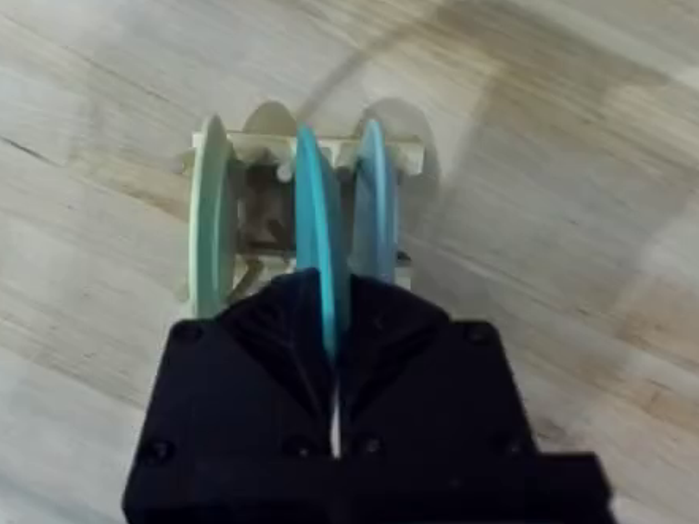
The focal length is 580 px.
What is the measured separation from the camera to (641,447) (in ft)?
1.19

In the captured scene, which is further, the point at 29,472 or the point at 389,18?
the point at 29,472

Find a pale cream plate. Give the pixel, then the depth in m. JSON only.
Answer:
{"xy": [205, 216], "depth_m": 0.224}

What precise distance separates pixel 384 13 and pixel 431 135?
0.07 m

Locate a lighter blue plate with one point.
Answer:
(373, 208)

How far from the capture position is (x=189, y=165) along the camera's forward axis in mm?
324

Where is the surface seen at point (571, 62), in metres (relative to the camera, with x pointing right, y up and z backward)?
(0.115, 0.103, -0.302)

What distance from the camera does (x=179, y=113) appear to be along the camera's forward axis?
1.070 ft

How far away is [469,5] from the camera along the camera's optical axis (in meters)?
0.30

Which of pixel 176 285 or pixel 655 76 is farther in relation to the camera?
pixel 176 285

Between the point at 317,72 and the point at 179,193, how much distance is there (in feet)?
0.35

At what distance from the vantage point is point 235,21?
309 millimetres

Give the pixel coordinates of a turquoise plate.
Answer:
(314, 230)

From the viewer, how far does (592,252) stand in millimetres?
330

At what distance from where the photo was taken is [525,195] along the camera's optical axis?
1.062 feet

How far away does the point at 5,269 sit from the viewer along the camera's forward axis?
0.36 meters

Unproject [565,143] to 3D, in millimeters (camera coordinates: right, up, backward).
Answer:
(115, 64, -314)

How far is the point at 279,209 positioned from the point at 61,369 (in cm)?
19.0

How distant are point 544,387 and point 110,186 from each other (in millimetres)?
288

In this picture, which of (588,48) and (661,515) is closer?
(588,48)
